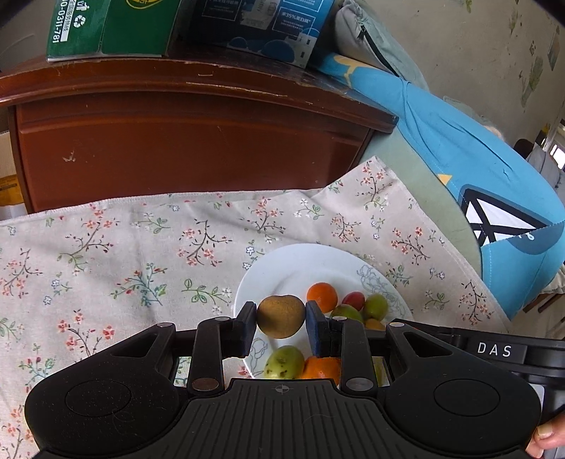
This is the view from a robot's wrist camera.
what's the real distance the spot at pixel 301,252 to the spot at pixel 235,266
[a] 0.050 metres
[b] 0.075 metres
b
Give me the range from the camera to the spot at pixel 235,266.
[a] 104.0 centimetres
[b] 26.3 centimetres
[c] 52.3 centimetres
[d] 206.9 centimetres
b
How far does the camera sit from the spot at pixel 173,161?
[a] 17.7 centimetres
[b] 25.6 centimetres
b
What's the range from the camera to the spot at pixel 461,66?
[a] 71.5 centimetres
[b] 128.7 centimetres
a
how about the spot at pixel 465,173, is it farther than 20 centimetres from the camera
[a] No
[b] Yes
b
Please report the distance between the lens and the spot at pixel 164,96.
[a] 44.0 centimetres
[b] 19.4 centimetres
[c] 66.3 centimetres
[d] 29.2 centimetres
b
